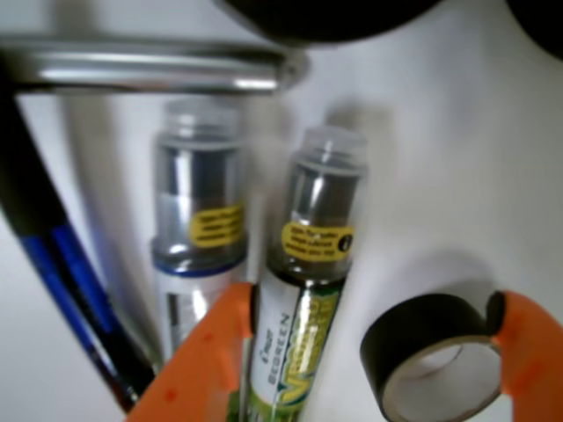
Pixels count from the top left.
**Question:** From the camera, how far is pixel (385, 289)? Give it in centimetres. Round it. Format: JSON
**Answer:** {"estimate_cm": 10}

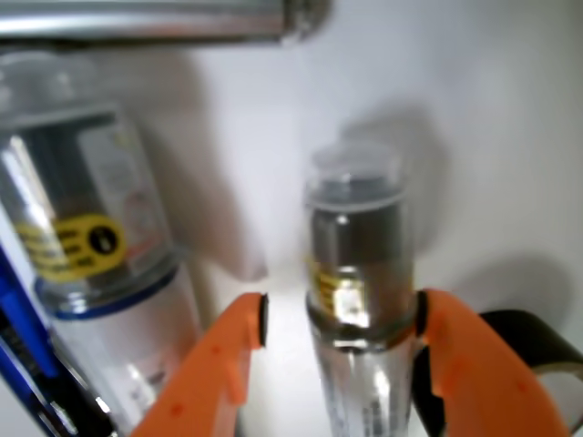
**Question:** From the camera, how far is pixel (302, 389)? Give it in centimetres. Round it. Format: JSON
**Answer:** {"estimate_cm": 9}

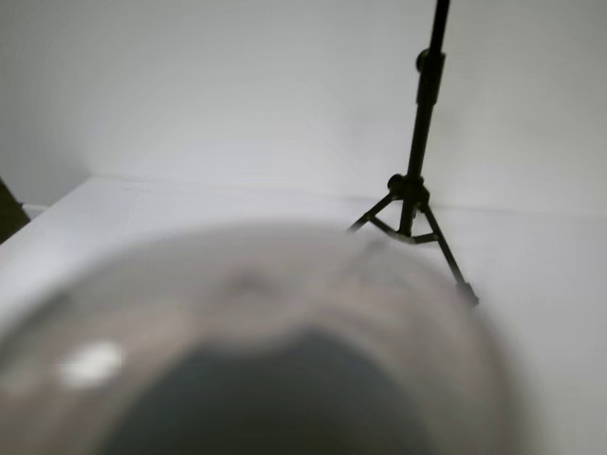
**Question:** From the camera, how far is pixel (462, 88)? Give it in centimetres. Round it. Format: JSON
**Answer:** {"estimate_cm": 36}

